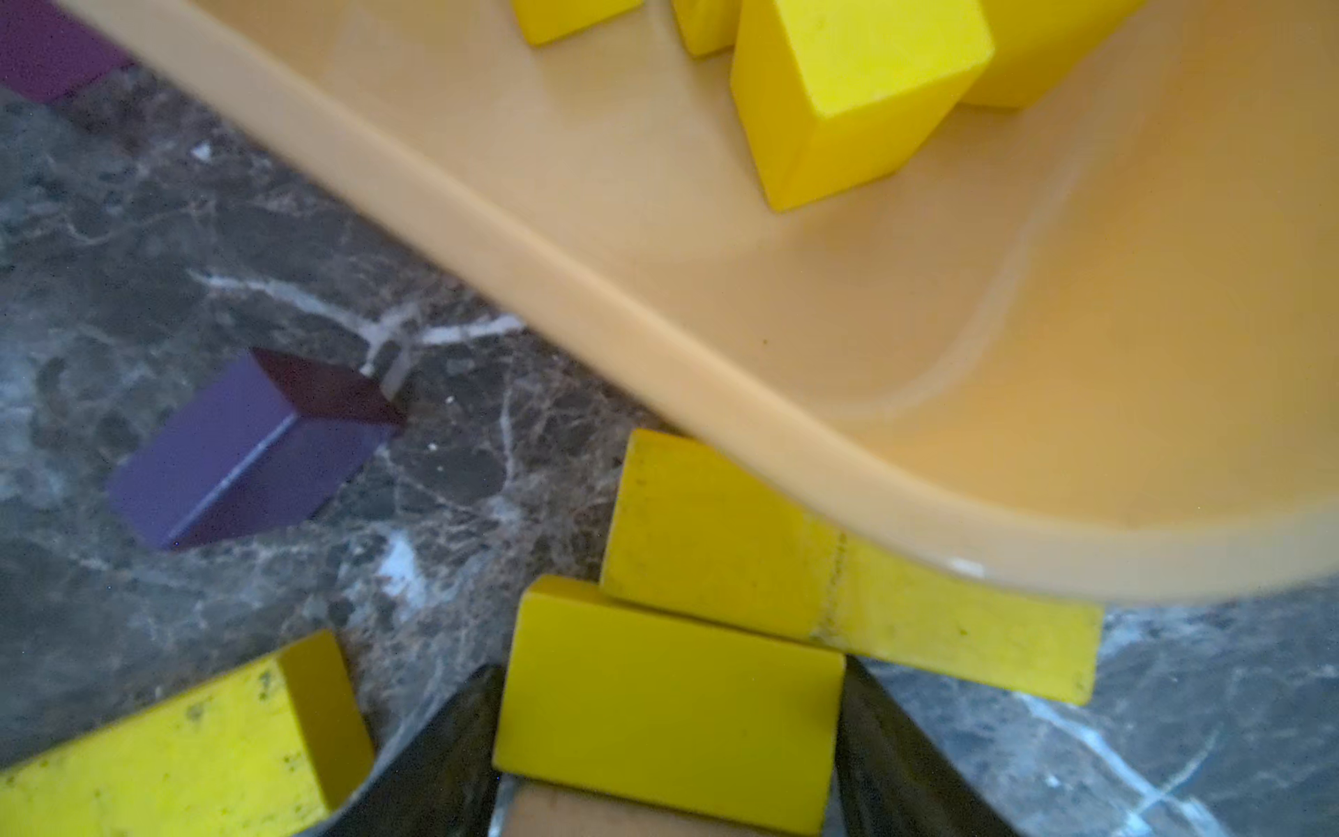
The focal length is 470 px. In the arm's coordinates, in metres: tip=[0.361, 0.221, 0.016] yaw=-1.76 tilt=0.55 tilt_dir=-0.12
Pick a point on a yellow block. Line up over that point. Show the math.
Yellow block: at (665, 704)
Going straight down, the gripper lands at: (669, 681)
Gap right in the picture: about 0.001 m
Gap up in the picture: about 0.002 m
Picture right, in the arm's axes = (cos(yaw), sin(yaw)) = (cos(-1.76), sin(-1.76)) = (-0.188, -0.982)
Picture up, in the arm's axes = (-sin(yaw), cos(yaw)) = (0.982, -0.188)
Move = gap right * picture right + gap up * picture up = 0.001 * (-0.188, -0.982) + 0.002 * (0.982, -0.188) = (0.002, -0.001) m
Goal = tip + move = (0.361, 0.221) + (0.002, -0.001) = (0.363, 0.220) m
Length of the move = sqrt(0.002^2 + (-0.001)^2) = 0.002 m
Lined up already (within 0.02 m)? 0.002 < 0.02, so yes
